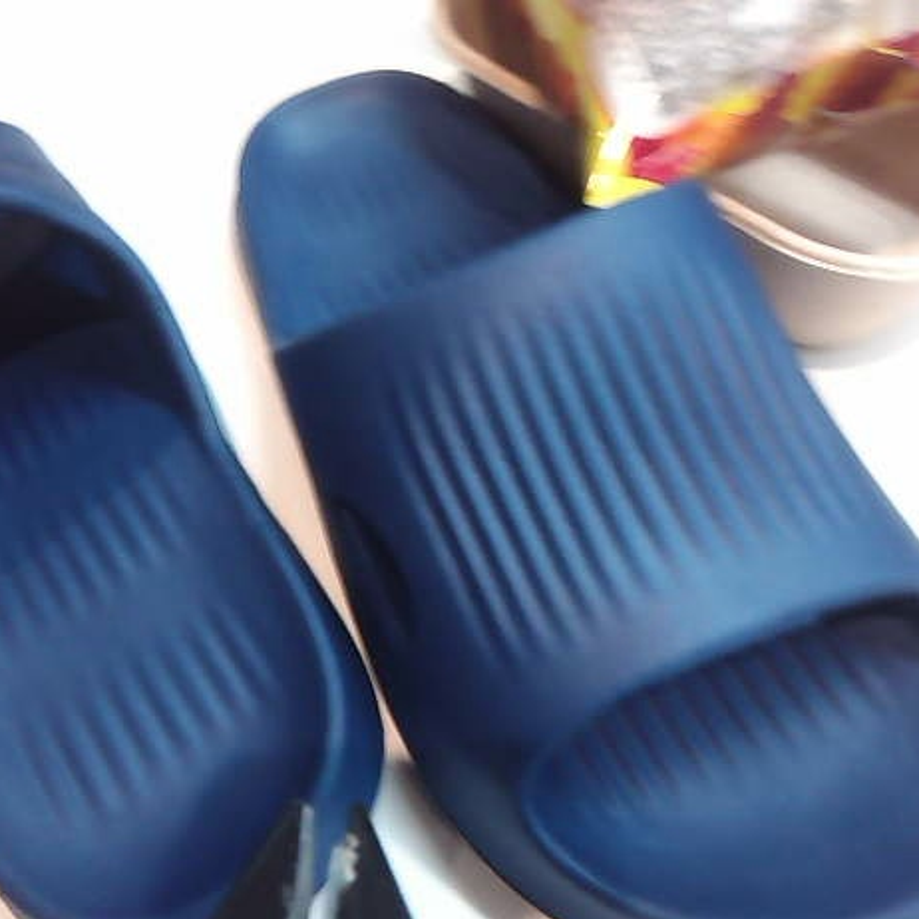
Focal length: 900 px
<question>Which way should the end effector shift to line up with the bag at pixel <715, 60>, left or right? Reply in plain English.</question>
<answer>Pretty sure it's right.</answer>
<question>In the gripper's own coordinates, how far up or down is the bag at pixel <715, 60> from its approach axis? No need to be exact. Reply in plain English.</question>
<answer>Just 57 mm up.</answer>
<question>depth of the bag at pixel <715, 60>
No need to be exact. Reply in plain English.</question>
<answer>Looks like 186 mm.</answer>
